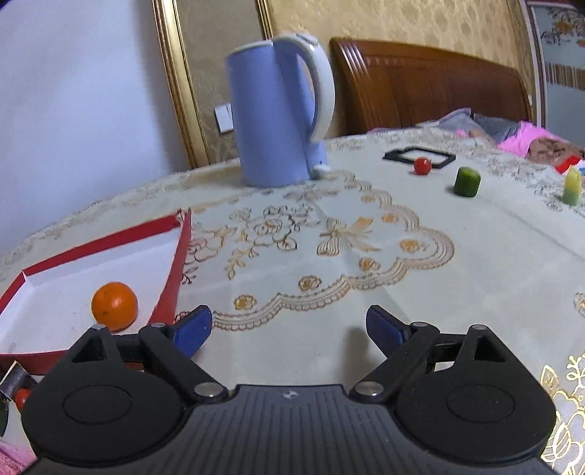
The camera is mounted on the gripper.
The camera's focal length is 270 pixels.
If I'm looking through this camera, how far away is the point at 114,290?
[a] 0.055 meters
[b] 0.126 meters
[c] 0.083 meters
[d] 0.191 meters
d
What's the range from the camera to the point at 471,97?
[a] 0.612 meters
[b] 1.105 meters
b
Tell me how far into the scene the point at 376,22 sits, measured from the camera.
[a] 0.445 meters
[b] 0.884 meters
b
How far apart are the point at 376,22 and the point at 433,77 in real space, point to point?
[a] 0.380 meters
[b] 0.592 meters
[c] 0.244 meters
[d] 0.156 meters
a
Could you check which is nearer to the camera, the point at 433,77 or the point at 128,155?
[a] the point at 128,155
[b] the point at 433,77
a
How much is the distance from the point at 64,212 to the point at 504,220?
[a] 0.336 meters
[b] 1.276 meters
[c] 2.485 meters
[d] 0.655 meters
b
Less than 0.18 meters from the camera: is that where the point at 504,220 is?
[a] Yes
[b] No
b
